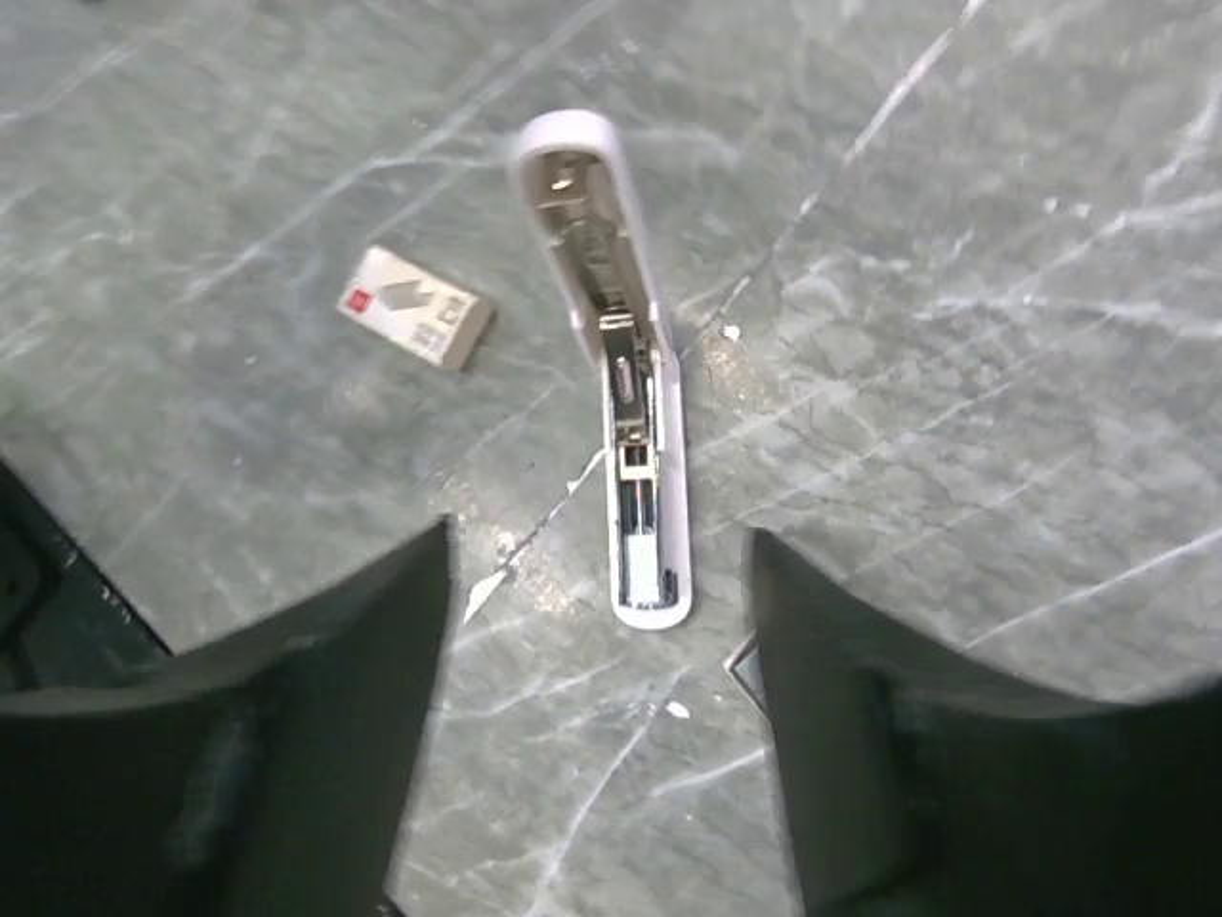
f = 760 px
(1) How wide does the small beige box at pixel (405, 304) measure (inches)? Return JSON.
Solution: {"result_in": 1.2}
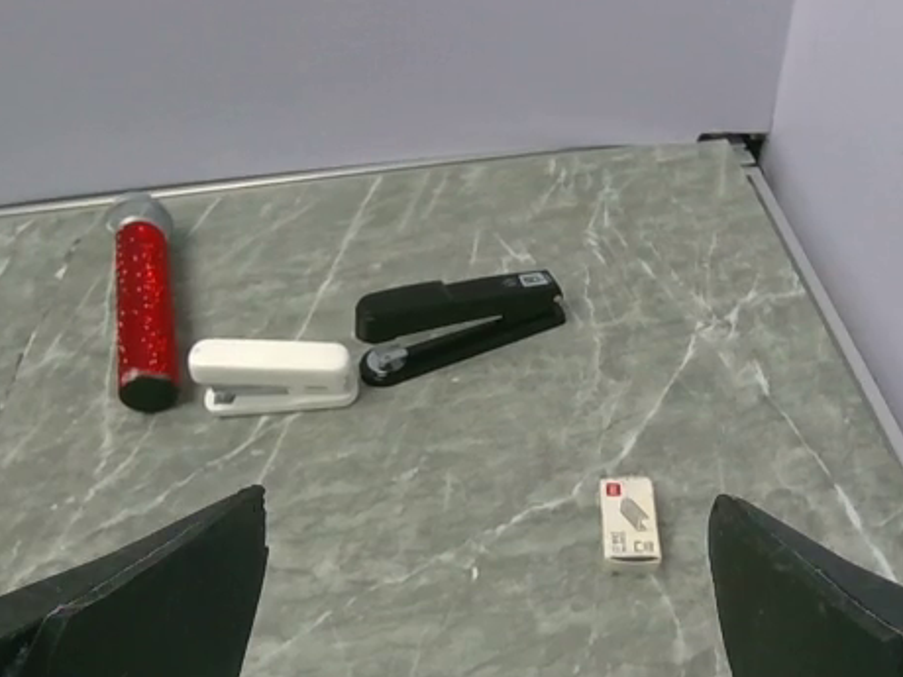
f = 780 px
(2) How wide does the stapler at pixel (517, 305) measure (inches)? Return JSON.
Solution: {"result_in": 2.2}
